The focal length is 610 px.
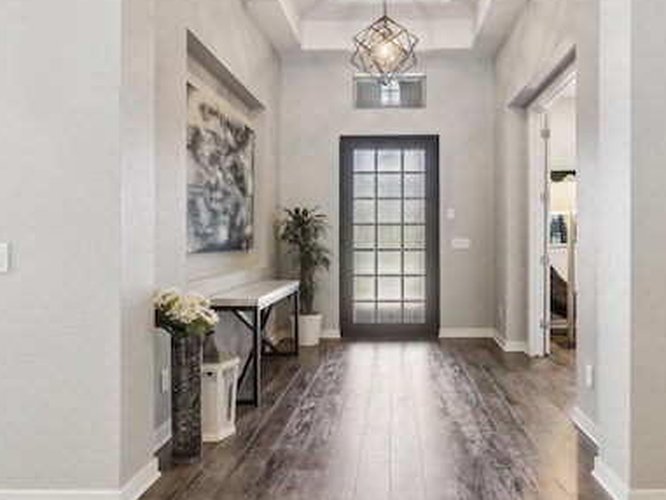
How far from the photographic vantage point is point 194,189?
4139mm

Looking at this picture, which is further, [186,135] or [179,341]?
[186,135]

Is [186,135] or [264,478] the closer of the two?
[264,478]

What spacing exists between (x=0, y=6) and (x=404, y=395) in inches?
124

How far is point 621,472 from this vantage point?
2.44 meters

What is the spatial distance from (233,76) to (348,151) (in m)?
2.19

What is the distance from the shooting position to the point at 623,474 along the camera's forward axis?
242cm

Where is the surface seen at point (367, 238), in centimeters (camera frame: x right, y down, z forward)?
(40, -13, 676)

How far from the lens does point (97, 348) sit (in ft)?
8.42

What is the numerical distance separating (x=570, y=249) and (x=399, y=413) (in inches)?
138

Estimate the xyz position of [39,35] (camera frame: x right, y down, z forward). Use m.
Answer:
(-1.18, -0.87, 2.59)

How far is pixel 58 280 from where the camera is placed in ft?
8.42

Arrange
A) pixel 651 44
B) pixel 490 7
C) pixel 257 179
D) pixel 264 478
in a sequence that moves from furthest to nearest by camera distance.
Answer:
pixel 257 179
pixel 490 7
pixel 264 478
pixel 651 44

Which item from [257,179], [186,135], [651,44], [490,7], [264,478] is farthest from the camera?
[257,179]

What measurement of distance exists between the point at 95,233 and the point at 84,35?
0.80 meters

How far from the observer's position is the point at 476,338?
21.3 ft

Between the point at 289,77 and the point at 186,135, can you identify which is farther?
the point at 289,77

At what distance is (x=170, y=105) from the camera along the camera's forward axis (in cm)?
348

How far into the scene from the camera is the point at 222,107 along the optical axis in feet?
15.8

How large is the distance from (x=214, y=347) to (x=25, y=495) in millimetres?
1156

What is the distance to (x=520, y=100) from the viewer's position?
5.44 m

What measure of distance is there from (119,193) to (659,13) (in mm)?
2283

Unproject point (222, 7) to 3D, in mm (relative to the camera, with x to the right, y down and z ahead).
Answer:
(-774, -1725, 4443)
